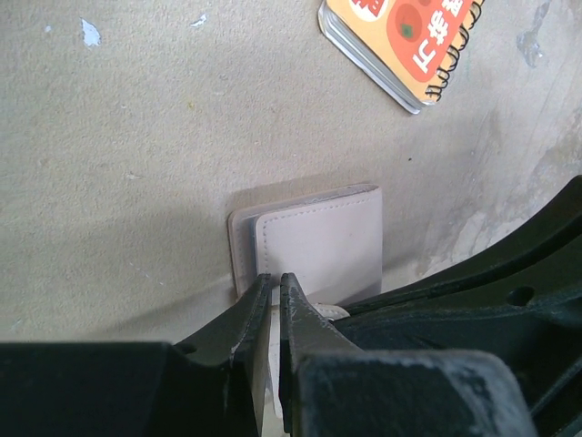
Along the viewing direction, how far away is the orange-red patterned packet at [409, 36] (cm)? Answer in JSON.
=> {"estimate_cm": 16.7}
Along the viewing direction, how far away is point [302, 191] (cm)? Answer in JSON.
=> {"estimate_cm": 16.9}
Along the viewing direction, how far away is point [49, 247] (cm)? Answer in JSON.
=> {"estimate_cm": 11.9}
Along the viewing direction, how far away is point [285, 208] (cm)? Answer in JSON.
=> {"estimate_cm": 15.2}
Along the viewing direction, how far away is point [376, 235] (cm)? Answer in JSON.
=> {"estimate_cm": 18.1}
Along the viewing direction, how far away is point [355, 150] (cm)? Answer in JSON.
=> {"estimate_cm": 18.1}
